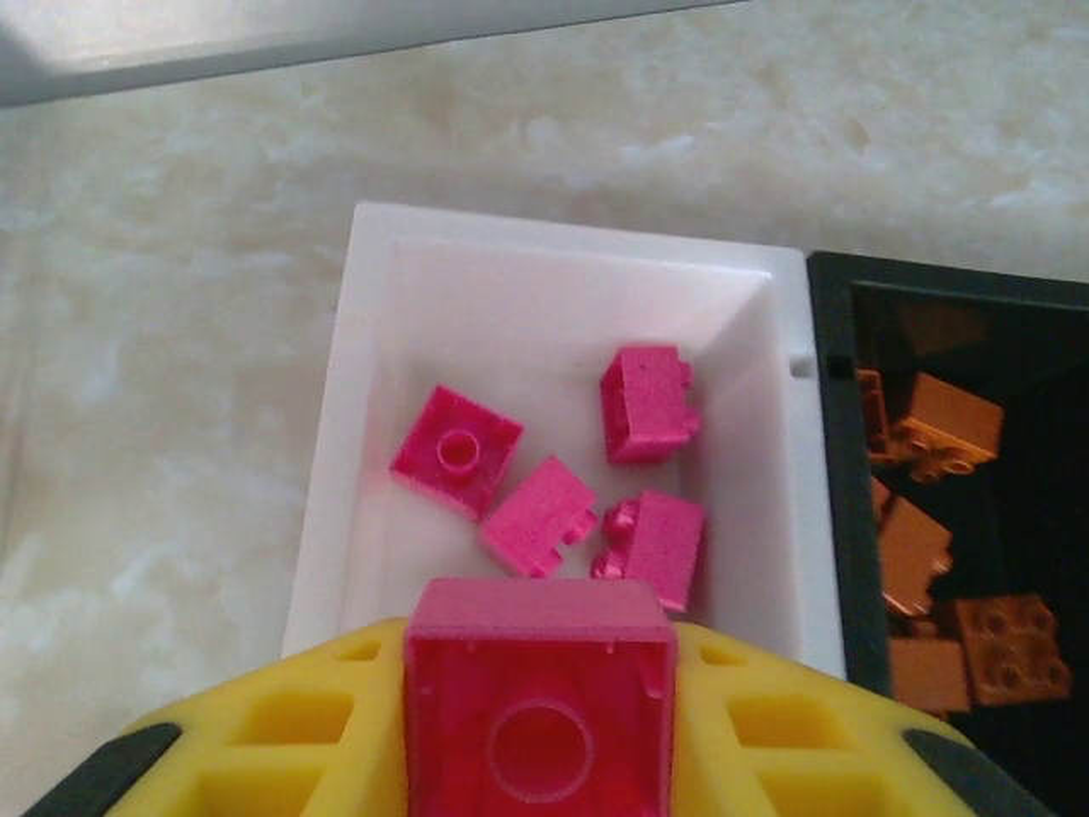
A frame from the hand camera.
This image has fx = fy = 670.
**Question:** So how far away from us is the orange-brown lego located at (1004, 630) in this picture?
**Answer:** 21.2 centimeters

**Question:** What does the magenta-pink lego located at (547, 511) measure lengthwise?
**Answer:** 3.2 centimeters

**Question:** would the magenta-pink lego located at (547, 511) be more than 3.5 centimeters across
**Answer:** nope

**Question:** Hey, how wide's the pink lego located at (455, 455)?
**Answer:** 3.1 centimeters

